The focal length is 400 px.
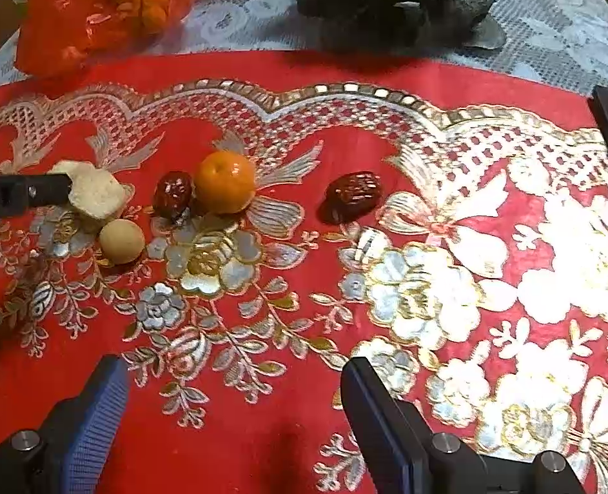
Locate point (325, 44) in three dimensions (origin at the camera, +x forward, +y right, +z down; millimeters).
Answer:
(274, 21, -154)

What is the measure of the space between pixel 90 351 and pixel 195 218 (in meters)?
0.09

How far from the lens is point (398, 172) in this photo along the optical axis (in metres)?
0.21

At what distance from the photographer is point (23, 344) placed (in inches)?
7.40

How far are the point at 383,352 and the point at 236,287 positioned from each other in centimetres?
7.7

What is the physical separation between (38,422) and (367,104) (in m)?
0.27

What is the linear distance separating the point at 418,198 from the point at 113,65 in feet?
0.95

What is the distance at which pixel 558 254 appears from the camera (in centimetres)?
17.6

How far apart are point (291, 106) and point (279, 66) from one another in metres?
0.05

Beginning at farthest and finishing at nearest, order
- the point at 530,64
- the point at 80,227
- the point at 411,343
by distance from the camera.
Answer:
the point at 530,64
the point at 80,227
the point at 411,343

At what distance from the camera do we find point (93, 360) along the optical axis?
18.0 cm

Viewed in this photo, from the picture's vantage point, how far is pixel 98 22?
0.29 metres

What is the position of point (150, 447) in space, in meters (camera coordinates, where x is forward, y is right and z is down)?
(0.157, -0.068, 0.094)

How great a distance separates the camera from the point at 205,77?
0.27 meters

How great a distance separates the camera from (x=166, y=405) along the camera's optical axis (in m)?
0.17

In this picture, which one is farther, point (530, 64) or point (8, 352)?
point (530, 64)

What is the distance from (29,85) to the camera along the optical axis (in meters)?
0.32

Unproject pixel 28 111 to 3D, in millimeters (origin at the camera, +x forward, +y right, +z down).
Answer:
(297, -258, -135)

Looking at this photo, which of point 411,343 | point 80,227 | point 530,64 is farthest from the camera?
point 530,64

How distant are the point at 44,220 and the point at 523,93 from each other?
343mm

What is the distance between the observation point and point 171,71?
0.28 meters

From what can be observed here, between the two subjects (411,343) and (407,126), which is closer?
(411,343)
